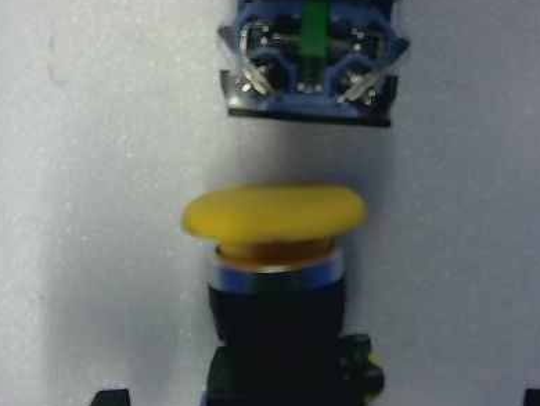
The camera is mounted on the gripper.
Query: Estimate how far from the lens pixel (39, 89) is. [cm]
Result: ~15.4 cm
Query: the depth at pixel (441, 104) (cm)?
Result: ~15.2 cm
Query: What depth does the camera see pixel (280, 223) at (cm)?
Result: ~13.1 cm
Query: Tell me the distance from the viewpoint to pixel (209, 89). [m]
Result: ~0.153 m
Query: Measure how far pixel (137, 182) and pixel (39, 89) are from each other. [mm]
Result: ~32 mm
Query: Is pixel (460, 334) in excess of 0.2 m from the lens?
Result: no
